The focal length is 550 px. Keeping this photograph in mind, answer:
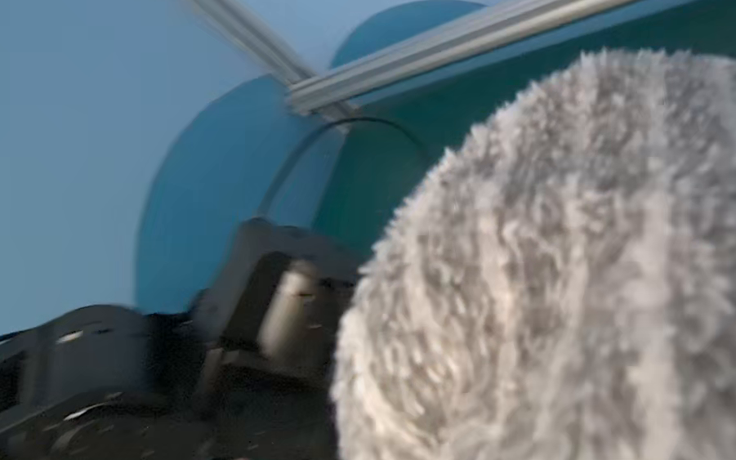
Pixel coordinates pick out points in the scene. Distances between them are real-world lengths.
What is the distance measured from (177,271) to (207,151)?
162mm

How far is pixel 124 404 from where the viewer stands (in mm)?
270

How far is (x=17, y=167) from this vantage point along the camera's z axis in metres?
0.754

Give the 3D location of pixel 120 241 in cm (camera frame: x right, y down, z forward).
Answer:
(-29.8, 2.2, 80.7)

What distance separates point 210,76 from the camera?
34.71 inches

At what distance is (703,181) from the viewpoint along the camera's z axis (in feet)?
0.189

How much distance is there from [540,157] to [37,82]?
0.812m

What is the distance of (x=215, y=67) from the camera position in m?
0.886

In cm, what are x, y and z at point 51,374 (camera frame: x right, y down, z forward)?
(-13.0, 6.1, 27.2)

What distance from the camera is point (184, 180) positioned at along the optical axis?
850mm

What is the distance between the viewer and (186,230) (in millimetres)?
847

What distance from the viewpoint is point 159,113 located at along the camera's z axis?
0.842 meters

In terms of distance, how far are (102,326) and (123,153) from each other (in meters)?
0.569

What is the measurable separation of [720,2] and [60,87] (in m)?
0.748

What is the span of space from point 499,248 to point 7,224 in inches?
30.93

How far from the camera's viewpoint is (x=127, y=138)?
0.820 meters

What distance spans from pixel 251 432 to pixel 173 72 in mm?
656

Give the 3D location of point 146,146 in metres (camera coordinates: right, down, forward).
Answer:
(-0.269, -0.092, 0.831)
